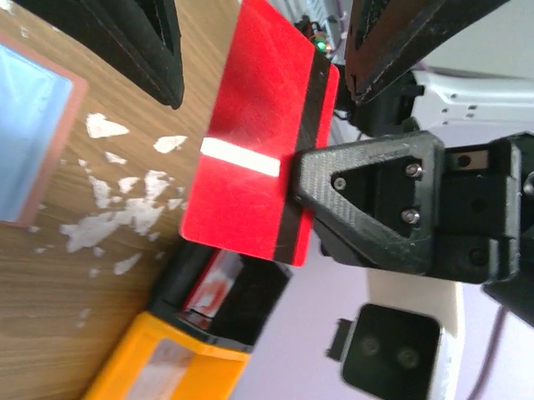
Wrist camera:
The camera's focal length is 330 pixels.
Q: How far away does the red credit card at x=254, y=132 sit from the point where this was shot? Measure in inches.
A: 4.3 inches
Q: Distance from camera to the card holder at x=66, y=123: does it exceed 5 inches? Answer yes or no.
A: Yes
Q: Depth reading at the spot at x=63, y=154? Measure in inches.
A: 8.8 inches
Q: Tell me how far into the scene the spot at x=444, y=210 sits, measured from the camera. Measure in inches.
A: 5.9 inches
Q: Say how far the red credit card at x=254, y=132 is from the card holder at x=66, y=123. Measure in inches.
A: 6.6 inches
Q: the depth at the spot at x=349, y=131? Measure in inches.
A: 25.3 inches
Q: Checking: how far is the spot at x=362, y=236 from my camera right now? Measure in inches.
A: 5.0 inches
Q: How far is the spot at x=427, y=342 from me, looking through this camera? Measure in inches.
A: 5.6 inches
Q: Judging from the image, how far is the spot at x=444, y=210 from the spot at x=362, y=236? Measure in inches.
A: 2.0 inches
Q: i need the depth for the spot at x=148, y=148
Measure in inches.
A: 11.1 inches
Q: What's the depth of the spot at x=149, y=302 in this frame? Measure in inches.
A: 12.5 inches
